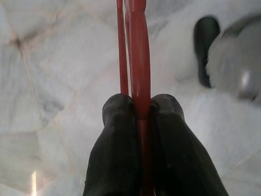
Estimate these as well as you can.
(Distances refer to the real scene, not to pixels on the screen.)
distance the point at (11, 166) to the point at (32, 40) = 52.8 cm
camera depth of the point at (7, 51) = 66.6 cm
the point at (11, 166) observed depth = 78.9 cm
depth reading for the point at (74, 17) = 58.4 cm
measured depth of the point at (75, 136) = 68.5 cm
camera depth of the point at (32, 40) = 62.9 cm
